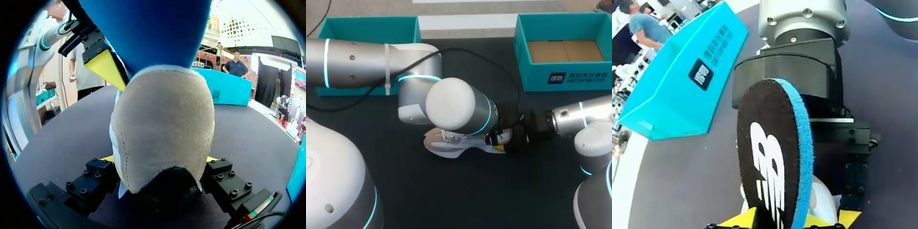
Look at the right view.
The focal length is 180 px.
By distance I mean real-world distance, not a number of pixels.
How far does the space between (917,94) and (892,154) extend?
108mm

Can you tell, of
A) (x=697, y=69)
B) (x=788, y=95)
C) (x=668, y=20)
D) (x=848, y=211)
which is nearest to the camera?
(x=788, y=95)

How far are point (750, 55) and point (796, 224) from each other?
0.432m

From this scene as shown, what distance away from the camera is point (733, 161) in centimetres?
28.1

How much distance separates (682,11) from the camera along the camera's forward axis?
218.74 inches

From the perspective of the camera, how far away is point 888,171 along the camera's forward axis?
0.163 metres

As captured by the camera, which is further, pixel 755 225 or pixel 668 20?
pixel 668 20

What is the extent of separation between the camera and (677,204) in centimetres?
29.4

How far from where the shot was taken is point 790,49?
137 millimetres

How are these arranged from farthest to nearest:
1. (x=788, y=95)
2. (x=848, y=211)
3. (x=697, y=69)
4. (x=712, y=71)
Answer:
(x=712, y=71)
(x=697, y=69)
(x=848, y=211)
(x=788, y=95)

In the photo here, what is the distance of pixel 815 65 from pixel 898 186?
16.9cm

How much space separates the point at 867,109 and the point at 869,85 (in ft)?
0.144

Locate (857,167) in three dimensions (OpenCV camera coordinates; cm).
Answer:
(7.7, 4.2, 12.9)

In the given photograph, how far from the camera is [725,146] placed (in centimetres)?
30.8

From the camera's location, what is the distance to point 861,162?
0.422 feet

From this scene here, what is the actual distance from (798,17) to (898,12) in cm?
12.7

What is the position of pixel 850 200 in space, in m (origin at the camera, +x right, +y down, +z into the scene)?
(0.071, 0.071, 0.123)

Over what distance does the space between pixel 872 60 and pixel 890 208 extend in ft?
0.769

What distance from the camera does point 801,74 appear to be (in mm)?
94

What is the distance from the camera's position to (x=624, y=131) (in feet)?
11.308

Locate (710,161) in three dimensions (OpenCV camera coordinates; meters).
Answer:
(-0.100, 0.083, 0.307)

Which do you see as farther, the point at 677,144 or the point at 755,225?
the point at 677,144

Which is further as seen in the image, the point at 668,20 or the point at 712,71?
the point at 668,20
